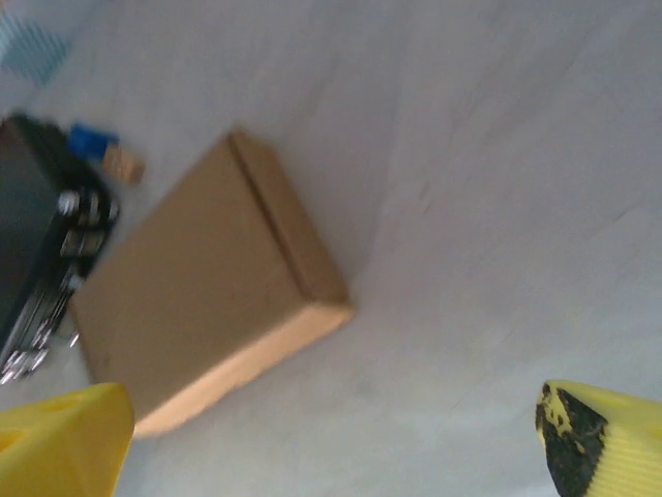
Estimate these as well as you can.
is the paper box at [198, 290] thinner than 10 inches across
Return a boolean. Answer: true
